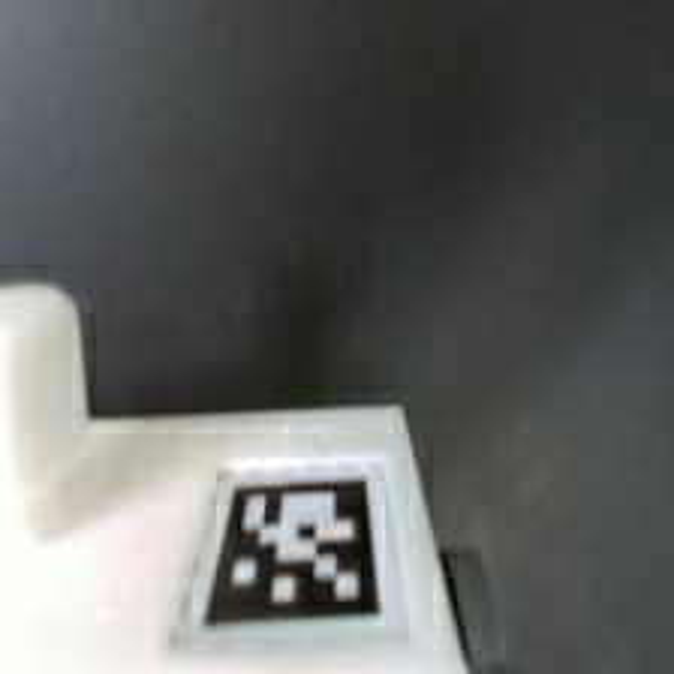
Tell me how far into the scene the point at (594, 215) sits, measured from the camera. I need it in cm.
~11.8 centimetres
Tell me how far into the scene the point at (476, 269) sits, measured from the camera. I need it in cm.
~11.8 centimetres
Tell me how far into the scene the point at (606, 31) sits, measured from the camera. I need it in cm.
~11.2 centimetres
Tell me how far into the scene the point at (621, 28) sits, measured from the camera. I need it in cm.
~11.2 centimetres
